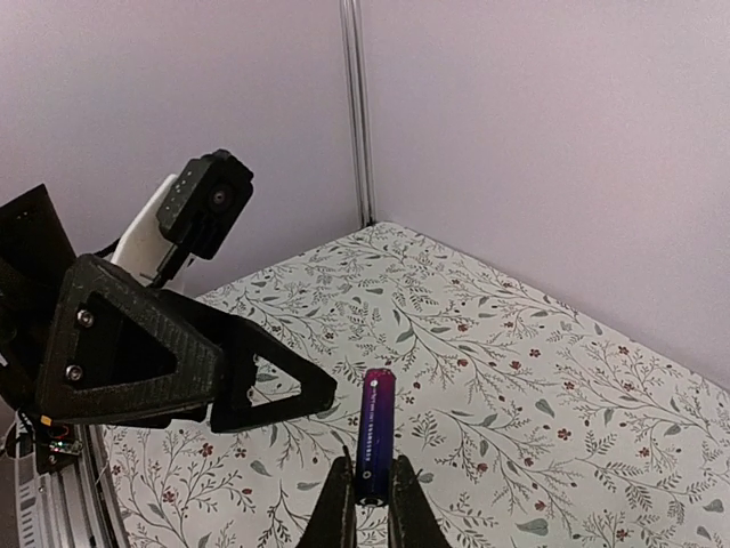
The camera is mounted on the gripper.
What depth would a depth sensor at the camera report for the point at [199, 340]? Measure in centimeters. Use a full sentence.
Relative to the camera, the point at [199, 340] sits at a depth of 10.8 cm.
Depth to the point at [232, 250], please. Measure in centimeters. Use a full sentence.
The distance between the camera and the point at [232, 250] comes out to 78.5 cm.
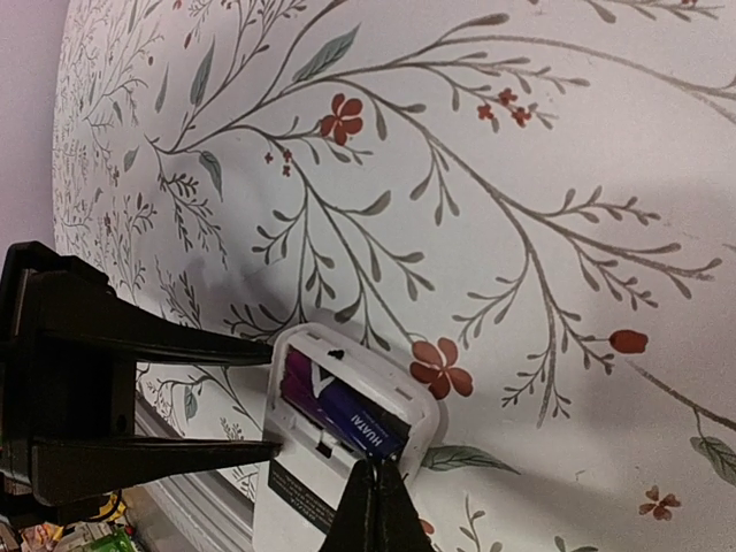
What depth would a depth sensor at the camera report for the point at [161, 21]? Measure in centimeters. Use a full sentence.
Relative to the camera, the point at [161, 21] sits at a depth of 17.0 cm.
Depth to the point at [390, 137], please. Measure in centimeters. Use a full sentence.
The distance between the camera and the point at [390, 137] comes out to 9.7 cm.
